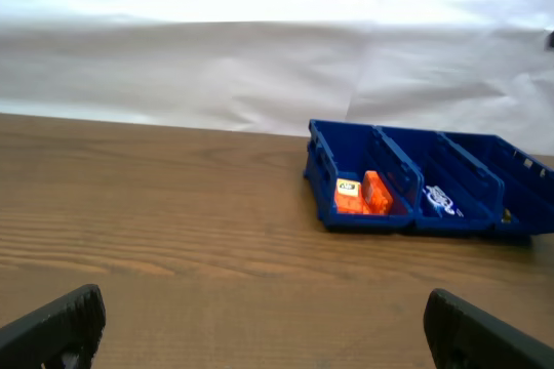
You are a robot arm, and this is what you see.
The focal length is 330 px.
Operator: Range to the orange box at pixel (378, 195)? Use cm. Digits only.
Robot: 39.2
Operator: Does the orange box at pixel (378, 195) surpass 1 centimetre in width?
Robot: Yes
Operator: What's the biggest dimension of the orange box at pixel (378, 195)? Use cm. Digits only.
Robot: 5.5
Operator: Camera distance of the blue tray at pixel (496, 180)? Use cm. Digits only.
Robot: 37.7
